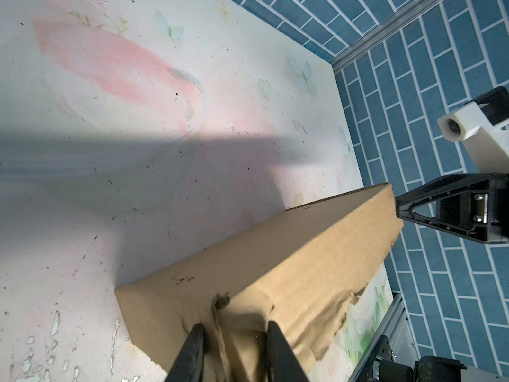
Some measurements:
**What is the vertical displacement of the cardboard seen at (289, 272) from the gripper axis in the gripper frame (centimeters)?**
up by 0.9

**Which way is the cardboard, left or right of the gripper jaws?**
right

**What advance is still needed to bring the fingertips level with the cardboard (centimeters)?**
2.4

